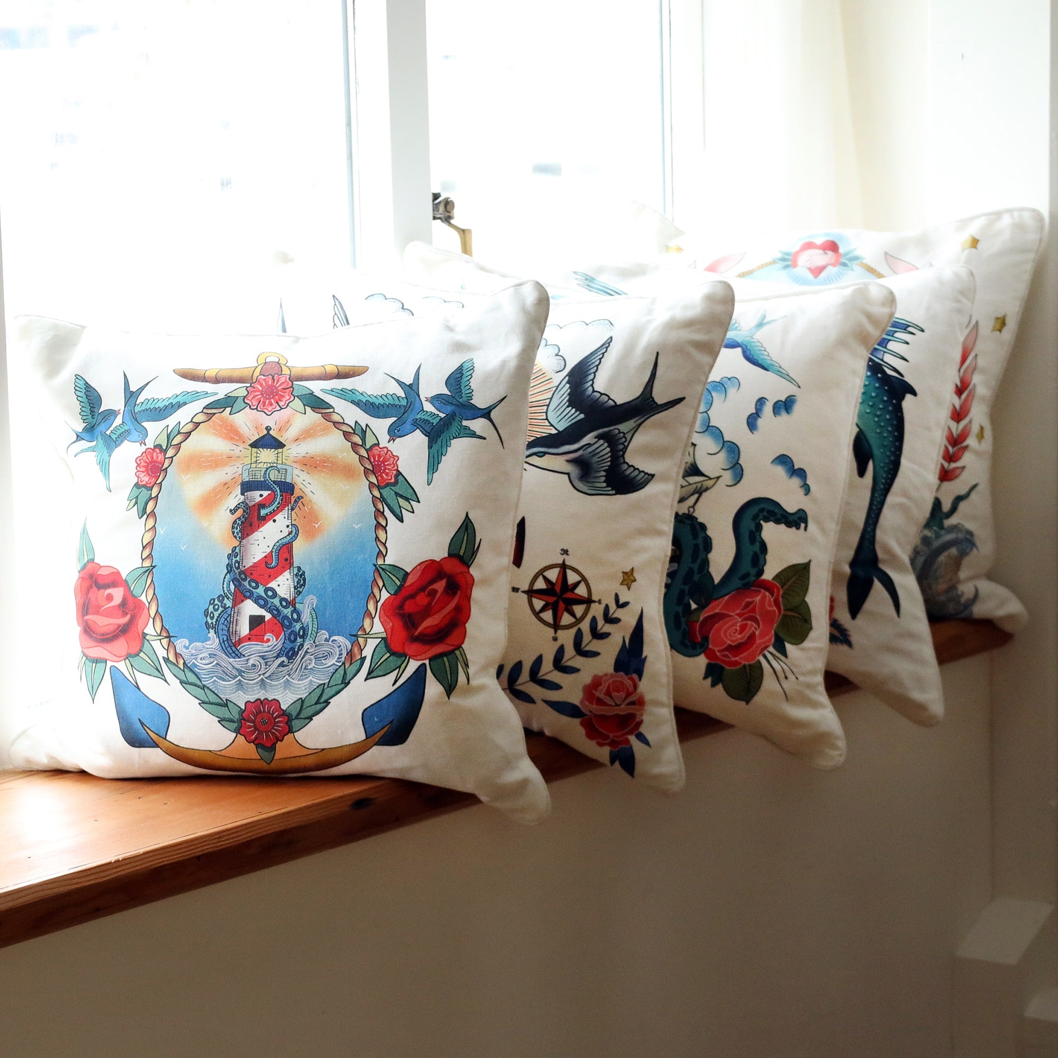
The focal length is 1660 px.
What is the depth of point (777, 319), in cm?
157.9
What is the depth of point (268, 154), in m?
1.73
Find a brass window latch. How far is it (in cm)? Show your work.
Location: (447, 219)
Edge pixels: (434, 191), (473, 255)
Size in pixels = sqrt((473 - 434)**2 + (255 - 191)**2) = 75 px
Actual size ~ 8.5 cm
Distance from the camera = focal length * actual size / size in pixels = 1660 * 8.5 / 75 = 188.1 cm
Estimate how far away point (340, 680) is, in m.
1.26
